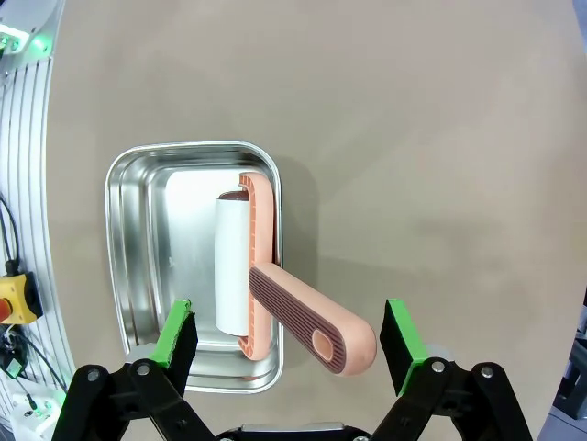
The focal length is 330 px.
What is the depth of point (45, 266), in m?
0.432
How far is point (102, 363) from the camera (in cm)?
29.1
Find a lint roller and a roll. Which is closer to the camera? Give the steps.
Lint roller: pixel (337, 335), depth: about 12.5 cm
Roll: pixel (233, 206), depth: about 22.0 cm
Compare the depths: 12.5 < 22.0
Answer: lint roller
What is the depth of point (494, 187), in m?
0.262
